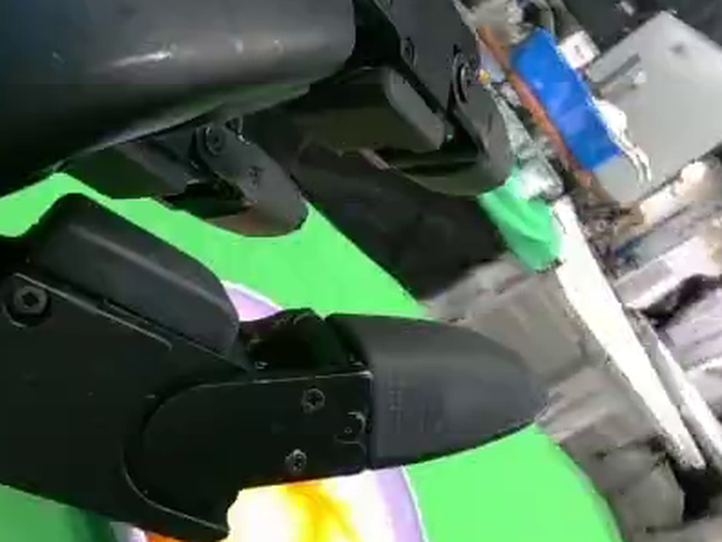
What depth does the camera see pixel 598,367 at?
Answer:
1.409 m
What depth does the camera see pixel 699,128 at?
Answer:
1.401 m
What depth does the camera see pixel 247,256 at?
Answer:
0.451 m
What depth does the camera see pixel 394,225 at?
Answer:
1.107 m
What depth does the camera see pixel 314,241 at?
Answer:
0.556 m
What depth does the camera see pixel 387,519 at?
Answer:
0.376 m
